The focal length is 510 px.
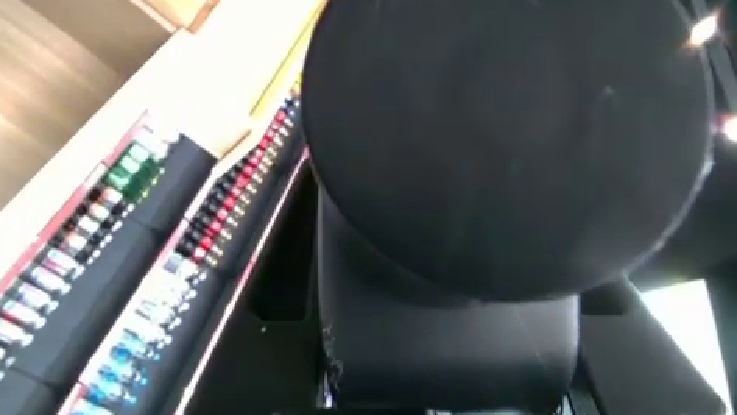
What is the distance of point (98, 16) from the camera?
2.700 ft

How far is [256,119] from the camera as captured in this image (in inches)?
36.29

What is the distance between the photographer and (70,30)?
33.47 inches

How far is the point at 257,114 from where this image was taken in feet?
3.041

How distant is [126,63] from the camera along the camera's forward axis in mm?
879

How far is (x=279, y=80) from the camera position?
0.963 m

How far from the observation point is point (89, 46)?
86.6 cm

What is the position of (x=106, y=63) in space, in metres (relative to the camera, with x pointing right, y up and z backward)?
(-0.459, 0.254, -0.886)

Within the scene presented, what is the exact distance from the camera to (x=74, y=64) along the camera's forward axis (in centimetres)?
85.4

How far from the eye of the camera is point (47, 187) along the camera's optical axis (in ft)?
1.865
